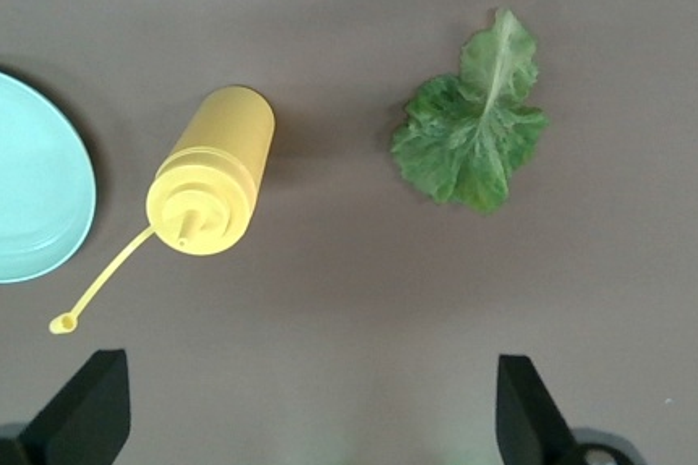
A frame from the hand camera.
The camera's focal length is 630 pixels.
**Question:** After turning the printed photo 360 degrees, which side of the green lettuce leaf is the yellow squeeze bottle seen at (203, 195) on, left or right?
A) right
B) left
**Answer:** B

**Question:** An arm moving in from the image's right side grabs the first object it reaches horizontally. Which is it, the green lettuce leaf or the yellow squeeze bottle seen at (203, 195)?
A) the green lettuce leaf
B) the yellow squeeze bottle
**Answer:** A

